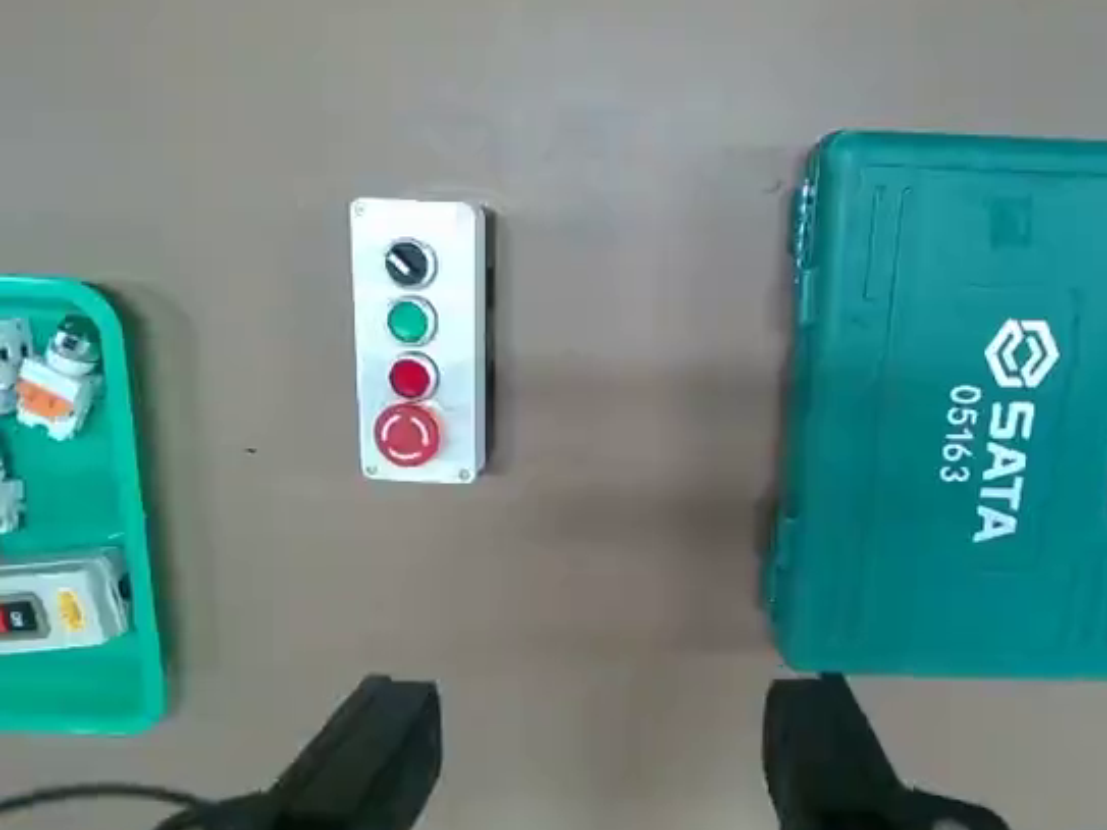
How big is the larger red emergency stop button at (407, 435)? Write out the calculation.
True size ~ 3.8 cm
Opposite edges: (374, 435), (439, 435)
Size in the image = 439 - 374 = 65 px
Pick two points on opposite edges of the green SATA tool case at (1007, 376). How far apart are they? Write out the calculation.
True size ~ 33.5 cm
Opposite edges: (985, 673), (1026, 140)
Size in the image = sqrt((1026 - 985)**2 + (673 - 140)**2) = 535 px
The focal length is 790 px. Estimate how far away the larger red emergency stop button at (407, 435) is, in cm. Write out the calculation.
Distance = focal length * true size / size in the image = 790 * 3.8 / 65 = 46.2 cm
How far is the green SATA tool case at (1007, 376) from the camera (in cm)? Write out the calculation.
Distance = focal length * true size / size in the image = 790 * 33.5 / 535 = 49.5 cm
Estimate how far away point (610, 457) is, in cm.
55.8
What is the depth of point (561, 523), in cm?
57.1
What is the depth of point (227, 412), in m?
0.55
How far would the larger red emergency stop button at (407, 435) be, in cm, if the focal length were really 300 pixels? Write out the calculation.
Distance = focal length * true size / size in the image = 300 * 3.8 / 65 = 17.5 cm
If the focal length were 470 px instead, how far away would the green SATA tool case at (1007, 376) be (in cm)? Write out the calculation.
Distance = focal length * true size / size in the image = 470 * 33.5 / 535 = 29.4 cm
